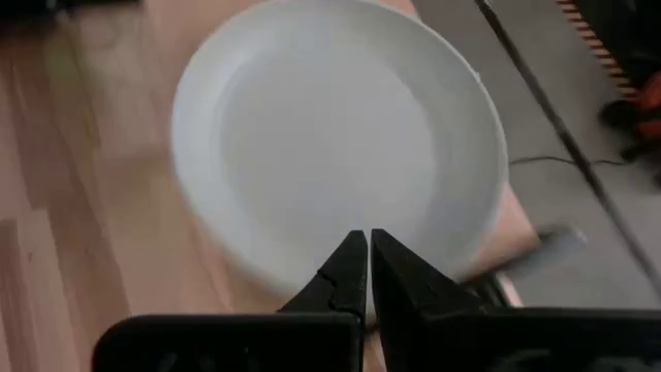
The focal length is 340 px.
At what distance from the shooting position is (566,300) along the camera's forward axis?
4.119 ft

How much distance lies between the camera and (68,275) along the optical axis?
0.943 feet

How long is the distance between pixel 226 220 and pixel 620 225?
1.782m

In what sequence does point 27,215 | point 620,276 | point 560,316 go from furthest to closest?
point 620,276
point 27,215
point 560,316

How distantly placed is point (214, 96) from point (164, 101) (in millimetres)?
173

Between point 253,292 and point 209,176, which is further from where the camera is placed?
point 253,292

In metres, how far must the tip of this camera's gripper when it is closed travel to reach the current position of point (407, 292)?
0.043

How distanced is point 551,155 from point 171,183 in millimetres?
1588

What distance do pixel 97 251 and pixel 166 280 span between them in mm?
66

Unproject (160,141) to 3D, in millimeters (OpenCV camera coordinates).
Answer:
(-178, -47, 339)

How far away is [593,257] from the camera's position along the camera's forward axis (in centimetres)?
134.1

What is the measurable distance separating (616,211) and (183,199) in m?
1.769

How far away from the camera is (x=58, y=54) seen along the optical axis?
341 millimetres

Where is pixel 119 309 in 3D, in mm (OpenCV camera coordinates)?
(-188, 106, 288)

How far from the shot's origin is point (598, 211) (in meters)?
1.425

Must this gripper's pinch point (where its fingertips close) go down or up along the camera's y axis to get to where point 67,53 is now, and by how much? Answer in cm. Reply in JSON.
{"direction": "up", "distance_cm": 15.7}

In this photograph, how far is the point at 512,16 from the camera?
1.707 metres

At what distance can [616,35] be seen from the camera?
66.61 inches

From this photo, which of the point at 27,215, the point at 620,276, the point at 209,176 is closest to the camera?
the point at 209,176

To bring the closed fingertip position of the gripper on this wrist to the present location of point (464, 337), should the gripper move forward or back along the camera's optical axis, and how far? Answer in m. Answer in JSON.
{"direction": "back", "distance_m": 0.066}

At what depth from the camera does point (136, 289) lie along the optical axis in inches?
11.64

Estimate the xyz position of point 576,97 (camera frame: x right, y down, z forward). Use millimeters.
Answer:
(1168, -433, 1610)

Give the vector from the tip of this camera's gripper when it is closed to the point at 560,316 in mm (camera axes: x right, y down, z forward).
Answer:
(14, -4, -73)

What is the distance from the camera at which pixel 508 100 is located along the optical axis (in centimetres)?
151.2

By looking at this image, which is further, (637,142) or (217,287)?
(637,142)

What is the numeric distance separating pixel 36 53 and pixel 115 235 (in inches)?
8.20

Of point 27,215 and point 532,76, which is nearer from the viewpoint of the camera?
point 27,215
